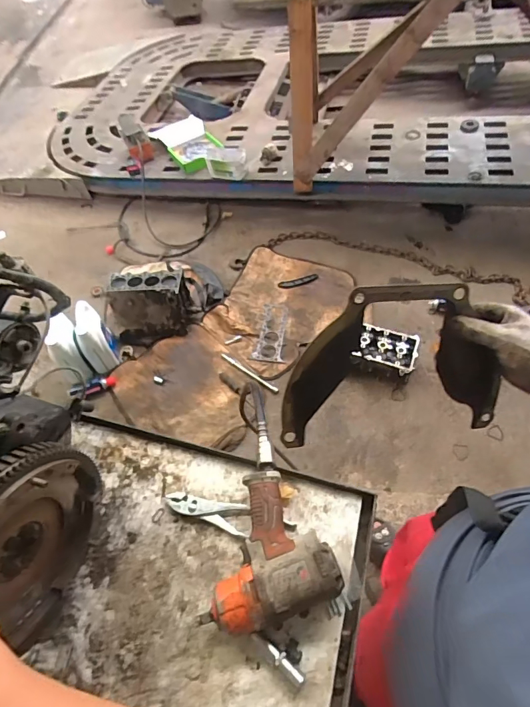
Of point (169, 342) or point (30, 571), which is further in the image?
point (169, 342)

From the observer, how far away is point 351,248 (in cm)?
214.9

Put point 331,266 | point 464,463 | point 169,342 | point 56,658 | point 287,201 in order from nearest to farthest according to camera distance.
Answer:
point 56,658
point 464,463
point 169,342
point 331,266
point 287,201

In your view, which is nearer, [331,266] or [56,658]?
[56,658]

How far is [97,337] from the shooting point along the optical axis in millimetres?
1702

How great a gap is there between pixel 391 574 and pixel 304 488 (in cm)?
62.3

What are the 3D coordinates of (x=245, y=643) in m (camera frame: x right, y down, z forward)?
(-0.025, 0.366, 0.533)

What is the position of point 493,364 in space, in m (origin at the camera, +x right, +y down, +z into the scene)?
(0.288, 0.014, 0.528)

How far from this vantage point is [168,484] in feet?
2.163

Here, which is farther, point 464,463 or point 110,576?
point 464,463

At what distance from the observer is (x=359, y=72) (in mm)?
2091

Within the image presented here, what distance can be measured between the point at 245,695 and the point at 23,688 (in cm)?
31.6

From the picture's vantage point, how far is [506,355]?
1.572 feet

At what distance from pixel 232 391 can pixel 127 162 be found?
159.2 centimetres

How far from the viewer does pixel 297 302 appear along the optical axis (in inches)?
78.75

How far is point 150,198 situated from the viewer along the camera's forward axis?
255.8cm

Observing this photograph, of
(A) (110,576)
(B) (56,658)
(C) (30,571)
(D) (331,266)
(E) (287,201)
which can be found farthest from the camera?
(E) (287,201)

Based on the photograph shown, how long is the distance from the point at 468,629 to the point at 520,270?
2.109 m

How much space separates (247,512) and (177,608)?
15.0 cm

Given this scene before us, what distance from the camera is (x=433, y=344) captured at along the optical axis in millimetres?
1738

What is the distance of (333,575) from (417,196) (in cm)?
194.4

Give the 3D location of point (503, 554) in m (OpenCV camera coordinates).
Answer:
(0.194, 0.162, 0.341)

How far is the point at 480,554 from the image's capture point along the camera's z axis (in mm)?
371
